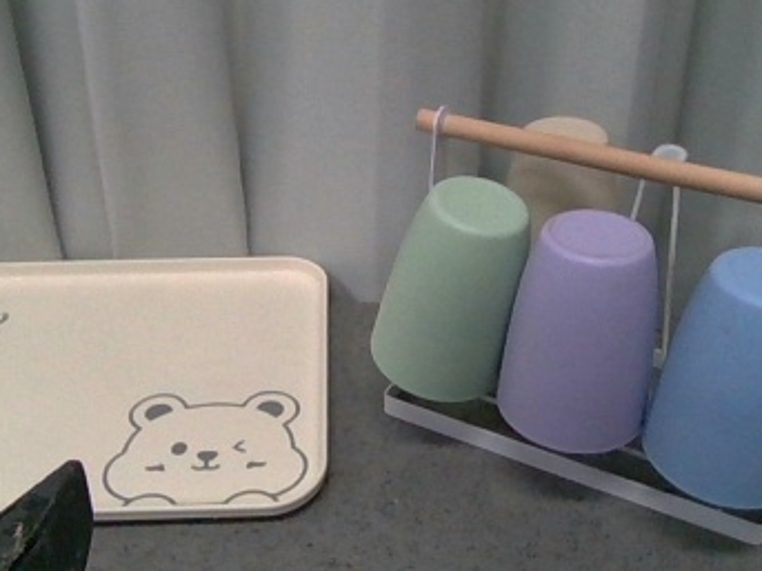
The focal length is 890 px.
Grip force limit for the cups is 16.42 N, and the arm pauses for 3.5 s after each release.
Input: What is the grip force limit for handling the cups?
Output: The grip force limit for the cups is 16.42 N.
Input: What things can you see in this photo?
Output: There is a cream tray with a bear drawing, a rack holding green, purple, blue and beige cups, a grey surface, a pale curtain, and a dark object in the bottom-left corner.
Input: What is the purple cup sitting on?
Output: The white-framed rack
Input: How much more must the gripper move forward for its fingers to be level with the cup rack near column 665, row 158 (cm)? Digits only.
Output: 36.4
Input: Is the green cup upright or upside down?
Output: The green cup is upside down.
